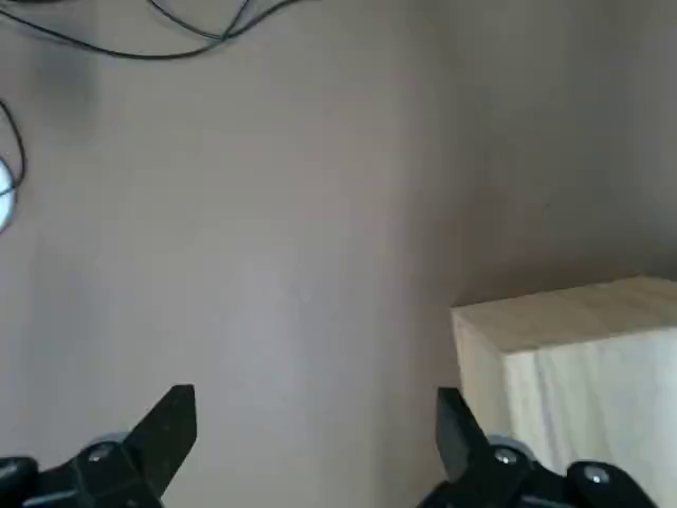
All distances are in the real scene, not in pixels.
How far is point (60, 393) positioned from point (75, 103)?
42.0 cm

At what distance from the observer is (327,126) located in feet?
1.811

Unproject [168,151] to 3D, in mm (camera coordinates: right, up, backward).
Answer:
(-238, 150, -567)

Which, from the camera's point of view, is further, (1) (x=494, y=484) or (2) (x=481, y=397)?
(2) (x=481, y=397)

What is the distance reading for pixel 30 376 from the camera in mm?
602

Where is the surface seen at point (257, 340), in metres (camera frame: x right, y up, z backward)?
(-0.117, -0.113, -0.579)

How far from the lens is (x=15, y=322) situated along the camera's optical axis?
0.598m

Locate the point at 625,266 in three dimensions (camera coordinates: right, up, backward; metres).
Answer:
(0.381, -0.008, -0.542)

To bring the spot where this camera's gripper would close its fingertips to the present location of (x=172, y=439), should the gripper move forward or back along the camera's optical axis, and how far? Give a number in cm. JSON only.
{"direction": "back", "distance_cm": 3.3}

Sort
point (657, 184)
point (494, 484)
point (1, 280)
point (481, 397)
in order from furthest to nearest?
point (1, 280) → point (657, 184) → point (481, 397) → point (494, 484)

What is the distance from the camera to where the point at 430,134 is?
0.545 metres

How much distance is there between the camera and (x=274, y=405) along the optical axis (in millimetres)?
585

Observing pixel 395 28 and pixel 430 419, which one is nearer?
pixel 395 28

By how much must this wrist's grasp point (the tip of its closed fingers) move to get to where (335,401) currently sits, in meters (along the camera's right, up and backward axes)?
(0.002, -0.150, -0.423)

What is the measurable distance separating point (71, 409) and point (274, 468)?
1.030 feet

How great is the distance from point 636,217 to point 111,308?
73.4 centimetres

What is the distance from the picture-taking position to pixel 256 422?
588mm

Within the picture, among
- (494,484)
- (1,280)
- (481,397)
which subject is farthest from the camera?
(1,280)

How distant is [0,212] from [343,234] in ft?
1.614

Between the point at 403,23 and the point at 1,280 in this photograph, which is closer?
the point at 403,23

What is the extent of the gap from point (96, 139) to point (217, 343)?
0.333 metres

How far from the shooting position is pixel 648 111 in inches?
20.76

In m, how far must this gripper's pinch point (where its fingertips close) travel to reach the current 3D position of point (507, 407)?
0.272

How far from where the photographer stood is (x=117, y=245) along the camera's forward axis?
580 mm

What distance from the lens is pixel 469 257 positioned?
554 mm

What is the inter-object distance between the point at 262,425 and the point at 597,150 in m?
0.592

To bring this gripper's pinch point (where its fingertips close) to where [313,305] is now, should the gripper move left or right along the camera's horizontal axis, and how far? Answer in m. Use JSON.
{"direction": "left", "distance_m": 0.029}
